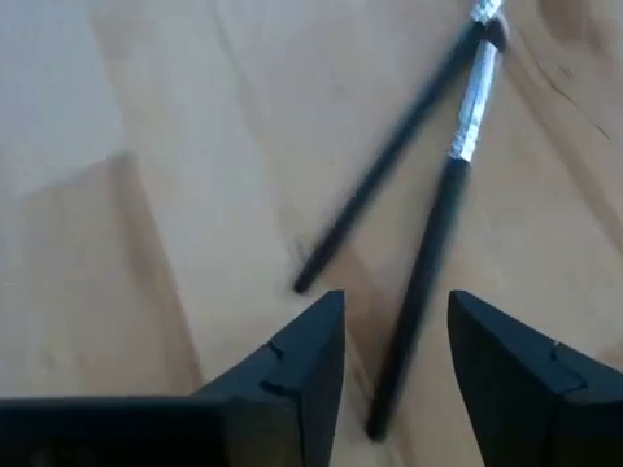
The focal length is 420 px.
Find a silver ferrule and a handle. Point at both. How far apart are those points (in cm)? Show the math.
Silver ferrule: pixel (487, 62), depth ≈ 13.9 cm
Handle: pixel (454, 173), depth ≈ 12.9 cm
Difference across the image ≈ 4.0 cm
Depth difference = 13.9 − 12.9 = 1.0 cm
Straight-line distance = √(difference across the image² + depth difference²) = √(4.0² + 1.0²) = 4.1 cm
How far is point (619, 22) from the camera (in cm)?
14.1
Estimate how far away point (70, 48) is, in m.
0.155
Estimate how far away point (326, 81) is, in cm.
14.4
